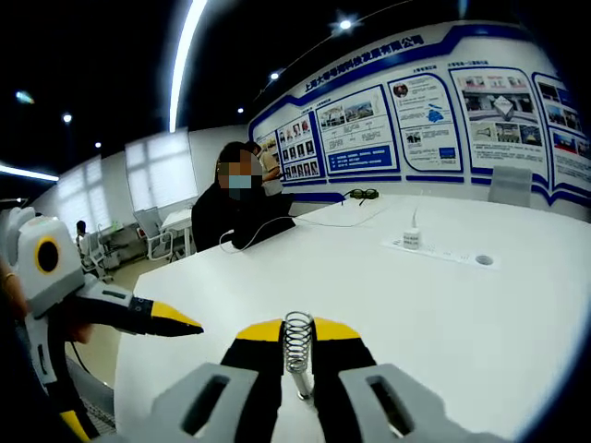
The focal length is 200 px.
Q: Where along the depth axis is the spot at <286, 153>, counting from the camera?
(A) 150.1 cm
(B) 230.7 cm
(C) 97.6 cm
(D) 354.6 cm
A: D
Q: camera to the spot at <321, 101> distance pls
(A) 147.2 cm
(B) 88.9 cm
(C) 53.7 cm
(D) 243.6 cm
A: D
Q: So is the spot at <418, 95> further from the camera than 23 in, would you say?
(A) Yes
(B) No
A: A
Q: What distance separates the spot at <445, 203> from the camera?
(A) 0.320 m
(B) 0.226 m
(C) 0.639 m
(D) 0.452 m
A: C
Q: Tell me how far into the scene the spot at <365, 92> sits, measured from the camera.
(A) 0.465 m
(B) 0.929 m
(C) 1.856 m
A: C
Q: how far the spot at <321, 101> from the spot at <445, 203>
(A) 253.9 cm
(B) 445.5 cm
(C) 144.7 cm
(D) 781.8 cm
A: A
